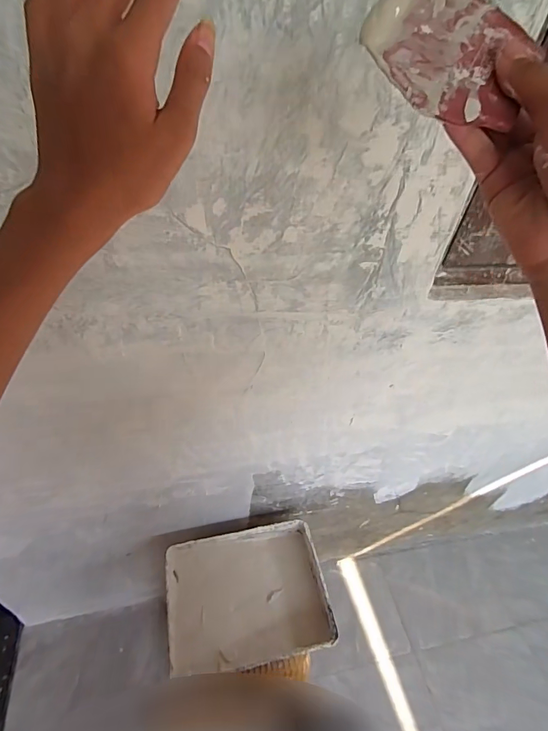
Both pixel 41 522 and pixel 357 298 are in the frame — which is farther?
pixel 41 522

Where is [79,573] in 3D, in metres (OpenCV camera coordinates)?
(-0.506, 0.542, 1.043)

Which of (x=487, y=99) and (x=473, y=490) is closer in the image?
(x=487, y=99)

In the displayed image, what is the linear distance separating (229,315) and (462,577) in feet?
4.844

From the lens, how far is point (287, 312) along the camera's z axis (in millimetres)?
584

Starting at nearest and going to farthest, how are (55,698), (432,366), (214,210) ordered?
(214,210) → (432,366) → (55,698)

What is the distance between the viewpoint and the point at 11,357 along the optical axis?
0.217 m

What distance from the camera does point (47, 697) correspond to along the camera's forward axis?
1114 millimetres

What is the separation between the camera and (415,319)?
63.1cm

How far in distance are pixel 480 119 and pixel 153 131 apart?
0.569ft

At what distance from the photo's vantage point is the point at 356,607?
133.2 centimetres

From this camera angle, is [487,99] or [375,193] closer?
[487,99]

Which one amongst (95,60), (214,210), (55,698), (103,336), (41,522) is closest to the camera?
(95,60)

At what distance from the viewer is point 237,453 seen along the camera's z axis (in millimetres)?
821

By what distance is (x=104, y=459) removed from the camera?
0.757m

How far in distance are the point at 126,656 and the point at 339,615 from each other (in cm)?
67.5

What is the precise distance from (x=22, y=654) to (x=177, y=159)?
148.3 centimetres

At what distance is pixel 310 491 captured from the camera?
100.5 cm

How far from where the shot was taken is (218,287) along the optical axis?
525mm

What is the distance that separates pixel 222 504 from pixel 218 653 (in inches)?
12.52

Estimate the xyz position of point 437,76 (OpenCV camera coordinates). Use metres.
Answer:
(0.087, -0.153, 0.213)

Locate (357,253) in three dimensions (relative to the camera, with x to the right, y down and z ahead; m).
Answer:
(0.111, -0.148, 0.528)

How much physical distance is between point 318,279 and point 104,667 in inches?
52.08
